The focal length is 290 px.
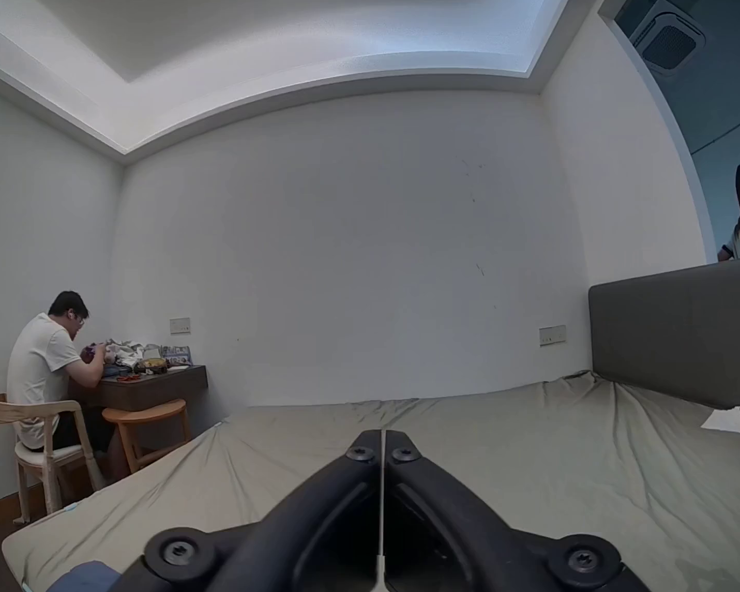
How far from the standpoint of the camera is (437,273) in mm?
1480

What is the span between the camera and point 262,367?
5.014 ft

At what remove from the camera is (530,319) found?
1.412 metres

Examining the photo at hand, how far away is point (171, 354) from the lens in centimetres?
149.0

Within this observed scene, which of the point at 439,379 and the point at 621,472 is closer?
the point at 621,472

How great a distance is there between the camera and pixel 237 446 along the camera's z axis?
945mm

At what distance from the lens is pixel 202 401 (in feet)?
5.093

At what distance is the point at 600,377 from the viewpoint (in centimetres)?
121.1

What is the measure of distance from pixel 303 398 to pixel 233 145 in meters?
1.644

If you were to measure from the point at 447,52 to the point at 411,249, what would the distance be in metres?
1.399

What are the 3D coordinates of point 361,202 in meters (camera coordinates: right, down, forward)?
(-0.048, -0.504, 1.545)

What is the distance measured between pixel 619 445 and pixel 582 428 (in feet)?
0.619

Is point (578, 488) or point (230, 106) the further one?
point (230, 106)

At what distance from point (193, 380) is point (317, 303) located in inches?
33.44

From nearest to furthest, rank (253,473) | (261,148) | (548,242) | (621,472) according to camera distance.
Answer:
(621,472)
(253,473)
(548,242)
(261,148)

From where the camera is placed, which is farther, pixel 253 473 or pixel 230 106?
pixel 230 106

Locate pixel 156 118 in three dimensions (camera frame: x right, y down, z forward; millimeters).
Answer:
(-1700, -1397, 1657)

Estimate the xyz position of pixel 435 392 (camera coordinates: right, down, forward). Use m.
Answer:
(0.331, 0.494, 1.432)

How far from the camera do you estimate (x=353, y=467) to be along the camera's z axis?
8.0 centimetres

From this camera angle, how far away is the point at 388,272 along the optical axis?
1503 millimetres

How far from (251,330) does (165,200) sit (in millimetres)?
1153

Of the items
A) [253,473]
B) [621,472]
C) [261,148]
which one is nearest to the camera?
[621,472]

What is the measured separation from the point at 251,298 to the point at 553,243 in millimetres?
1723
